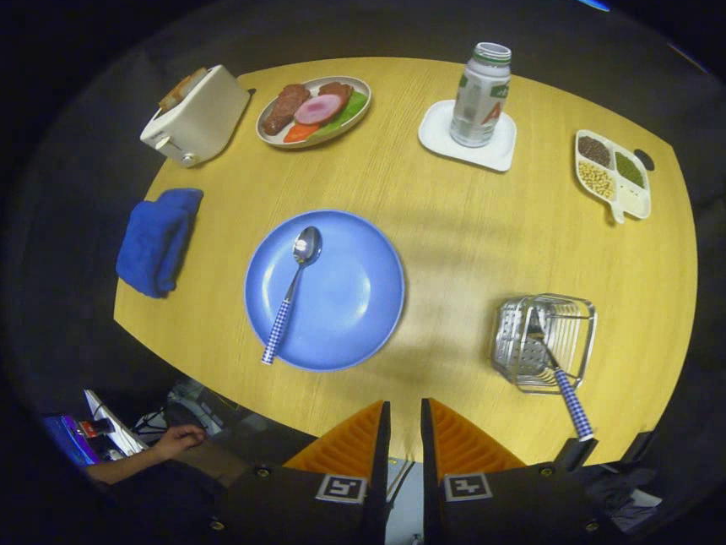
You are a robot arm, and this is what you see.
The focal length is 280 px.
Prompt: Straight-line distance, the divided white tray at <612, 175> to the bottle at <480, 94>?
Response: 26.9 cm

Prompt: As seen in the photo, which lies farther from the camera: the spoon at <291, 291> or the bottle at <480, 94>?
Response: The spoon

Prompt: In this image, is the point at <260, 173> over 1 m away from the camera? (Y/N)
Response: N

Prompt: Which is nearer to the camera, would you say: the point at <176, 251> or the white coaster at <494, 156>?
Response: The white coaster at <494, 156>

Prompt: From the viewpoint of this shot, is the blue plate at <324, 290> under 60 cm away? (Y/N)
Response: Y

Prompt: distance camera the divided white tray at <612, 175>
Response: 27.5 cm

